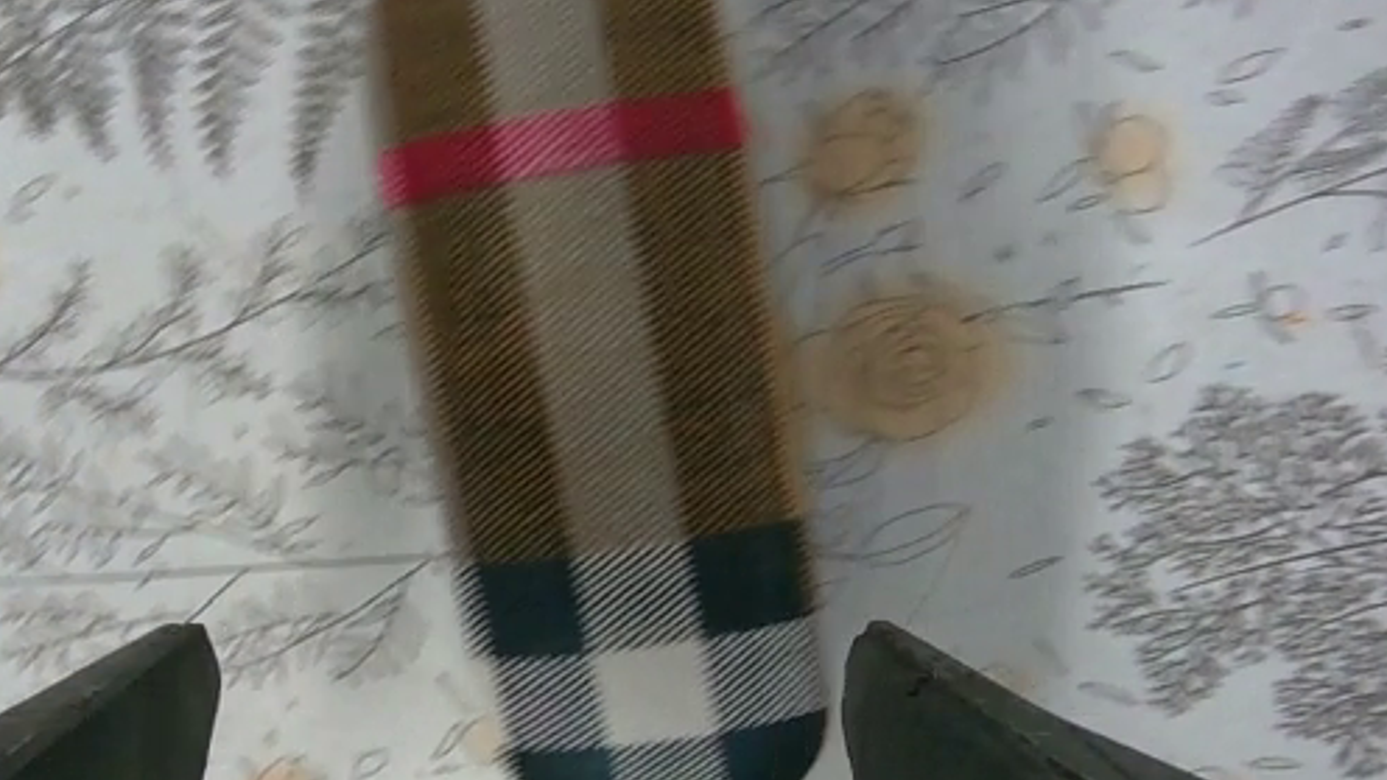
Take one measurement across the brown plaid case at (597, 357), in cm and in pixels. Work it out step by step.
True size ~ 5.7 cm
Edges: (427, 388), (777, 325)
Size in pixels = sqrt((777 - 427)**2 + (388 - 325)**2) = 356 px
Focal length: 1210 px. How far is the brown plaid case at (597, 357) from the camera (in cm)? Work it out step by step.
Distance = focal length * true size / size in pixels = 1210 * 5.7 / 356 = 19.4 cm
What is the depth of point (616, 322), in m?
0.189
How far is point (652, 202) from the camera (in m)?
0.188
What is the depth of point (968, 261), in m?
0.214
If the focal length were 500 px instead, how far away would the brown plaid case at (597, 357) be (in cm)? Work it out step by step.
Distance = focal length * true size / size in pixels = 500 * 5.7 / 356 = 8.0 cm
